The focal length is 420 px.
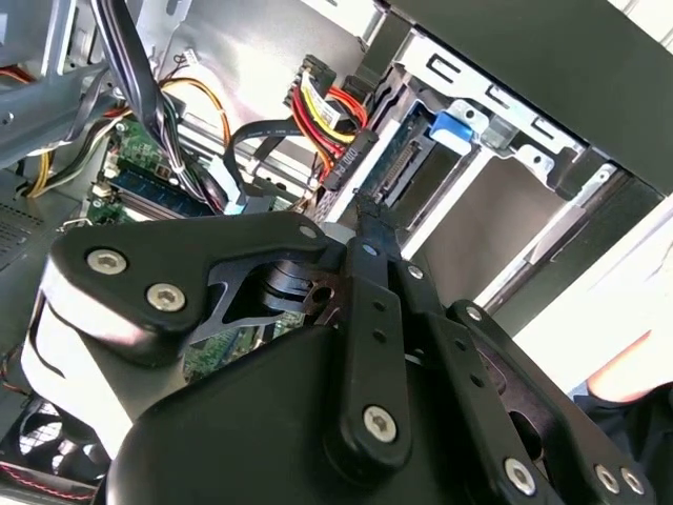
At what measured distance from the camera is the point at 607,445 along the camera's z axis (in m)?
0.088

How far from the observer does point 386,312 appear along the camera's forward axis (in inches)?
3.60

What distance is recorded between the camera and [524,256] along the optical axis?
185 mm

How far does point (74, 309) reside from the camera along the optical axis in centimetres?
6.7

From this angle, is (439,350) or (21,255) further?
(21,255)

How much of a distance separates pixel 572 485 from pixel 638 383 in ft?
1.677

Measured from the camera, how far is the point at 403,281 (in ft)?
0.390

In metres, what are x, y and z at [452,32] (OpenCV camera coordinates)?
(0.038, -0.070, 0.133)

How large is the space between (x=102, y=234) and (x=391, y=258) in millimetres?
82

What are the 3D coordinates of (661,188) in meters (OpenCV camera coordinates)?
(0.127, -0.024, 0.160)

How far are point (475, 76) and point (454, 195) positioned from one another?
0.177 ft

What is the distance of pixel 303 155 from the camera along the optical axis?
33.4 cm

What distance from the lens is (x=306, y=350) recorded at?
0.262 feet

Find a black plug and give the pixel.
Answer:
(349, 157)

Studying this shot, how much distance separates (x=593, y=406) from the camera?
0.498 meters

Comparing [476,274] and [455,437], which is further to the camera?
[476,274]

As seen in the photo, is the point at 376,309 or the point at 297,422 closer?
the point at 297,422

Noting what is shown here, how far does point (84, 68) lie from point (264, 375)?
0.237 meters
